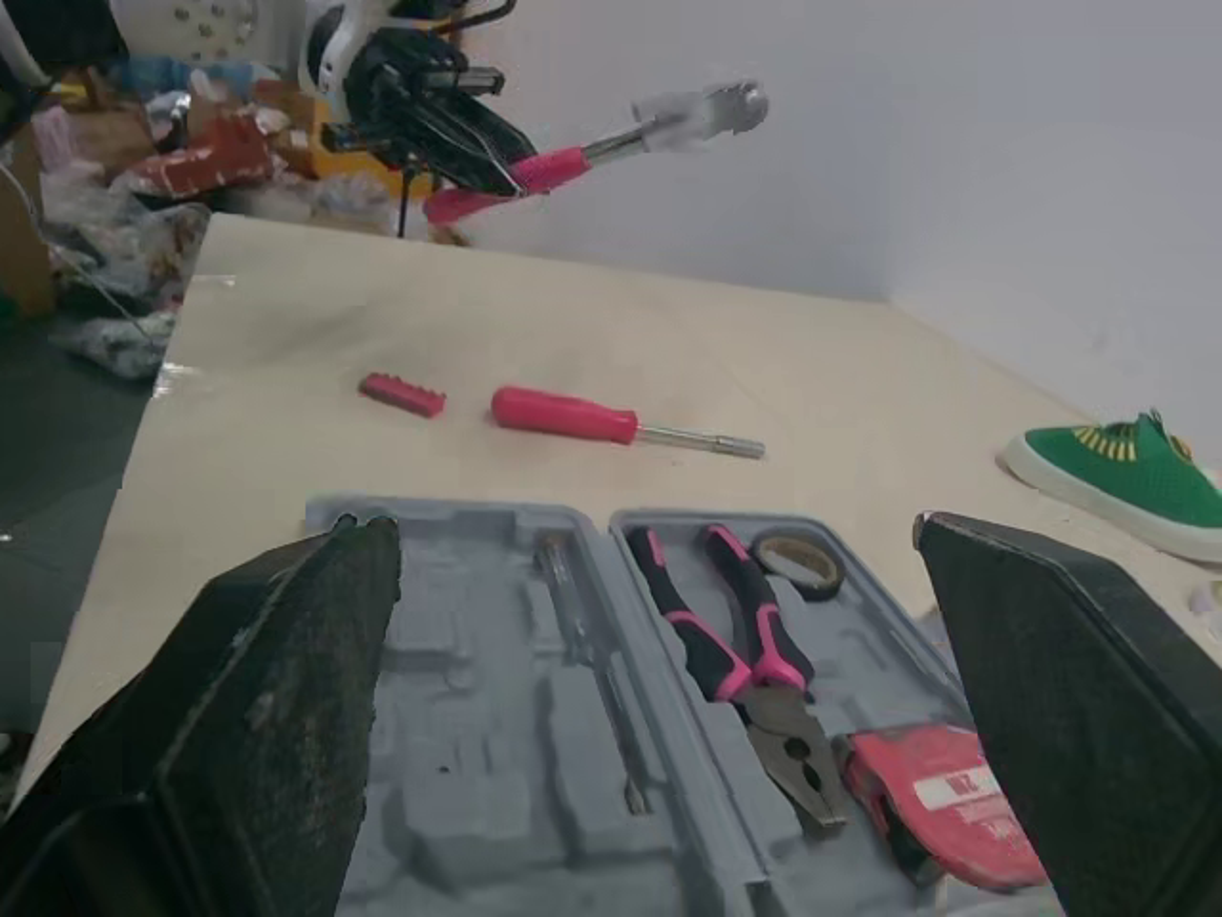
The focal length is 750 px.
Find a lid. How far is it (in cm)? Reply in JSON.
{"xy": [1093, 696], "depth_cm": 6.6}
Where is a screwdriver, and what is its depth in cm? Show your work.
Position in the image: (520, 409)
Edges: (493, 404), (764, 453)
Size in the image = sqrt((764 - 493)^2 + (453 - 404)^2) = 275 px
True size: about 17.2 cm
Distance = focal length * true size / size in the image = 750 * 17.2 / 275 = 46.9 cm
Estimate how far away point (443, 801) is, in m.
0.201
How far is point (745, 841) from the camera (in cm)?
20.9
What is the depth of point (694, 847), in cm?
20.5
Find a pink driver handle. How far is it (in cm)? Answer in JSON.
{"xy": [541, 172], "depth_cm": 37.3}
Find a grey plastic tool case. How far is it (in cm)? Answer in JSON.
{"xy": [499, 812], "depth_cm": 20.2}
